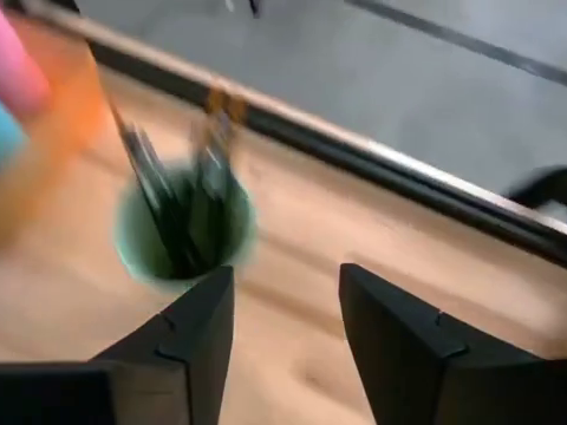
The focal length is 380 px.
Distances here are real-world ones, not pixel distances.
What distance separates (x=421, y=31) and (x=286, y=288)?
5.476 feet

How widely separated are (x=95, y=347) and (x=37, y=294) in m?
0.065

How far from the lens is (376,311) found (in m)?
0.081

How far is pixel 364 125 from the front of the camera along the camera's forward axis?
143.7 centimetres

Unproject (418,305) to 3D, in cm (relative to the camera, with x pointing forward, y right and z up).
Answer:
(7.9, 2.7, -1.9)

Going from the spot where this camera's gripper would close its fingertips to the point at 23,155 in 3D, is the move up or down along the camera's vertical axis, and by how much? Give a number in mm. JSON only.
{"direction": "up", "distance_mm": 60}

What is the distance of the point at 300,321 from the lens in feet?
0.999

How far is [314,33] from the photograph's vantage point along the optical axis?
157.3cm

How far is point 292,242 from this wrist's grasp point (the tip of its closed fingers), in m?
0.219

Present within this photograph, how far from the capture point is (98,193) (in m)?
0.326

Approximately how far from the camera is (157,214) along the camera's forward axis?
0.233 m

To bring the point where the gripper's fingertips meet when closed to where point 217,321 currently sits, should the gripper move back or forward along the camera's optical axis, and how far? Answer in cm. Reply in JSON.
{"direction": "back", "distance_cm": 3.3}

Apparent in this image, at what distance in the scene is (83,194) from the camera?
323mm

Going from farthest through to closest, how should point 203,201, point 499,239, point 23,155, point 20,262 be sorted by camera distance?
point 499,239
point 20,262
point 23,155
point 203,201

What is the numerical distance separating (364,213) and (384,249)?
3.6 centimetres

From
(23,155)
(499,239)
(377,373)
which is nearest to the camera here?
(377,373)

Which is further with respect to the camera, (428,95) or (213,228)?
(428,95)

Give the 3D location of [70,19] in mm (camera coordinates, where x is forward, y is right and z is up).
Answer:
(385, -226, 205)

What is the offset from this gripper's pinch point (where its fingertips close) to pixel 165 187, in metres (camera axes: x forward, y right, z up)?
(0.119, -0.074, 0.034)

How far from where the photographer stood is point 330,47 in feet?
5.098

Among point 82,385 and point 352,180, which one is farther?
point 352,180

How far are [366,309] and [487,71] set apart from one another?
1821mm

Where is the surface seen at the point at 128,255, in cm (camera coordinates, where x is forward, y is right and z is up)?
(21.0, -8.8, -2.4)

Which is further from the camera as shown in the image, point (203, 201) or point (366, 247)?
point (366, 247)

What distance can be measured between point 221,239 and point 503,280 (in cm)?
24.6

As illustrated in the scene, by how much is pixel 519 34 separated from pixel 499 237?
5.792 feet

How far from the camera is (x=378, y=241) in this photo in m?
0.337
